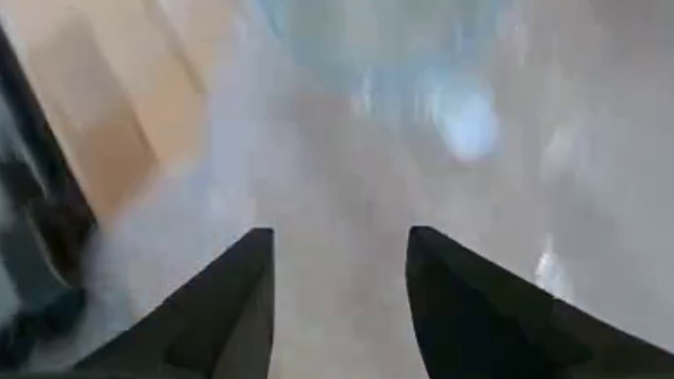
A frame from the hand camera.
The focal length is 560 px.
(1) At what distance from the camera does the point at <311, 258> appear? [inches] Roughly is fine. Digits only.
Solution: 11
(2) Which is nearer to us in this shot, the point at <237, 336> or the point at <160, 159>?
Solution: point at <237, 336>
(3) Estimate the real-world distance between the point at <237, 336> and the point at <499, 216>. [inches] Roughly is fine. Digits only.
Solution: 9
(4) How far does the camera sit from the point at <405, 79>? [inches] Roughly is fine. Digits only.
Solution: 11
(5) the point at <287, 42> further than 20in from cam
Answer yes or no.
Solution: No
